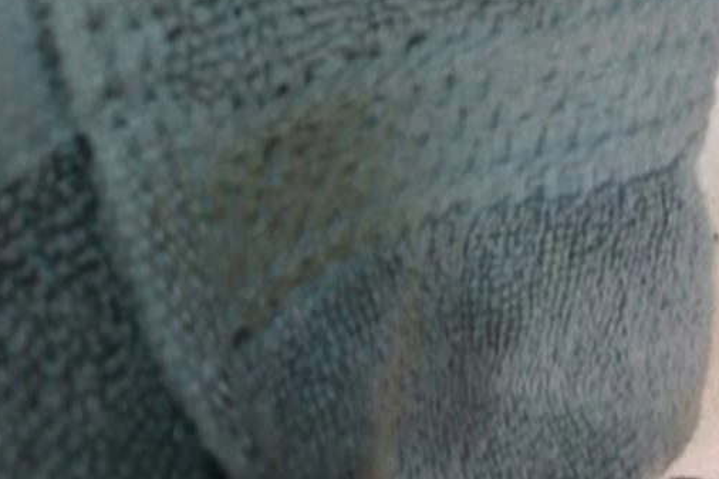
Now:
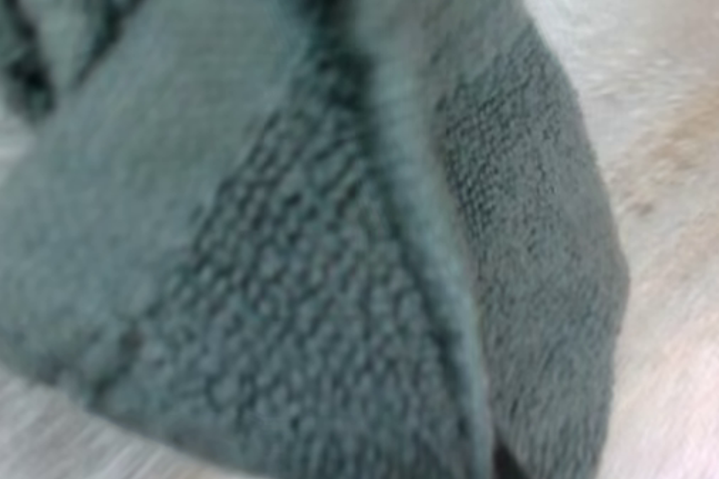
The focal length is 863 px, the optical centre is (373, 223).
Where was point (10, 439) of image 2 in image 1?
out of view
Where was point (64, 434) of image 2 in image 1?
out of view
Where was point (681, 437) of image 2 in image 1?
out of view
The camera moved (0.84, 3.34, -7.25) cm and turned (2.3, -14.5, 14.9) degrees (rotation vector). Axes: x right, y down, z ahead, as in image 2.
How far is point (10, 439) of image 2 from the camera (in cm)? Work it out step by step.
Match in image 1: out of view, so can't triangulate
Depth by eye ≈ 14.7 cm
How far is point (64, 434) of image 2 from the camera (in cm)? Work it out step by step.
Match in image 1: out of view, so can't triangulate
Depth by eye ≈ 15.3 cm
